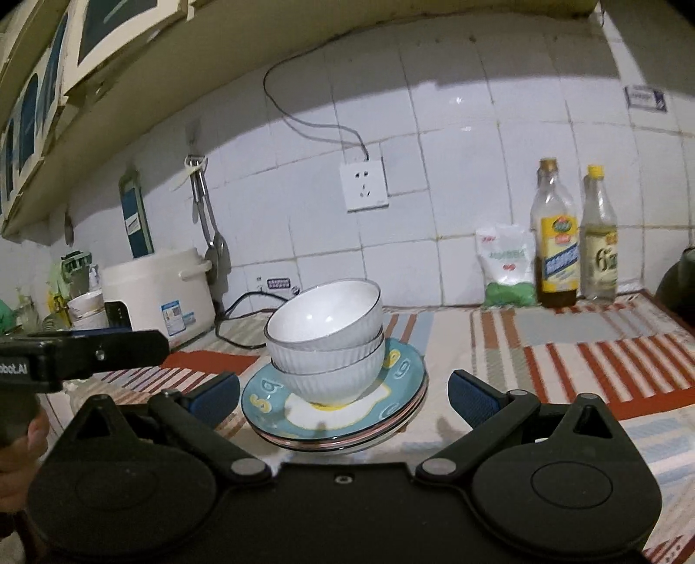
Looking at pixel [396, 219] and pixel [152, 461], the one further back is pixel [396, 219].
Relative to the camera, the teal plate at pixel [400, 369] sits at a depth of 36 cm.
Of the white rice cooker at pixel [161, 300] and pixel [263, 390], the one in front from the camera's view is pixel [263, 390].
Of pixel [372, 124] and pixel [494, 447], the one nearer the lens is pixel [494, 447].
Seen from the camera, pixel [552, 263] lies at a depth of 46 cm.
